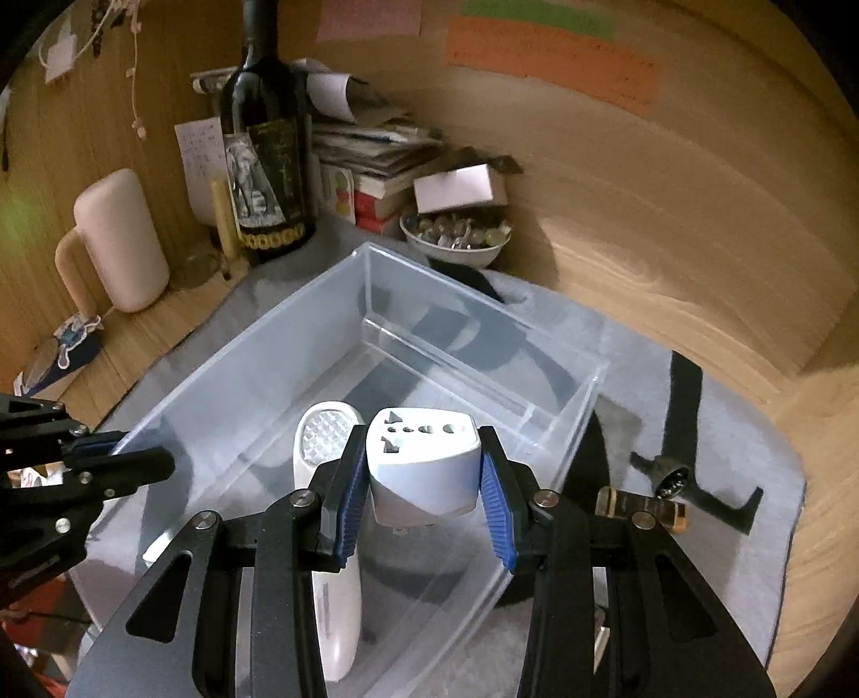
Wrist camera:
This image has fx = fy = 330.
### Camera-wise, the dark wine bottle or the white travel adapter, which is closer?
white travel adapter

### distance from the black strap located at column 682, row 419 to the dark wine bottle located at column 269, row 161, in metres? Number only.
0.401

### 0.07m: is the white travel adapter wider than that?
no

